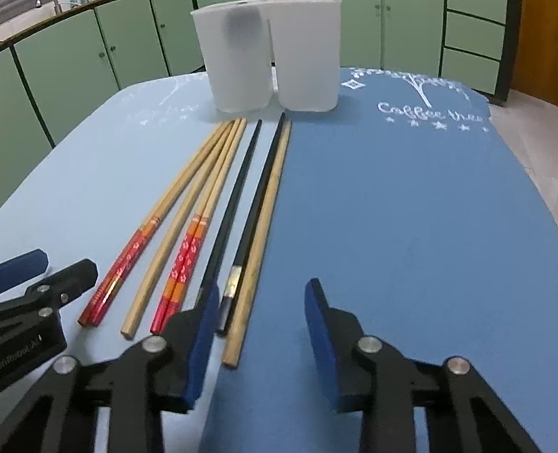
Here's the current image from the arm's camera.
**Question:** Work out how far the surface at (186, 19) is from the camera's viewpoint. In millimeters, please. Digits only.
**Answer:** 1693

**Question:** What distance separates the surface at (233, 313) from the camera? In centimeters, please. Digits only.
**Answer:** 15.6

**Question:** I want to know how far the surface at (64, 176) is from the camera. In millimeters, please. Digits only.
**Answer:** 275

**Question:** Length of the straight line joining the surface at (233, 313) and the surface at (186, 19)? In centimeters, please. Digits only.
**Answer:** 223.6

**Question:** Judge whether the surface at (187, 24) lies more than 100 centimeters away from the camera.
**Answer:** Yes.

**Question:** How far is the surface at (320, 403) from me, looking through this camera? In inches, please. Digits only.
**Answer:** 4.8

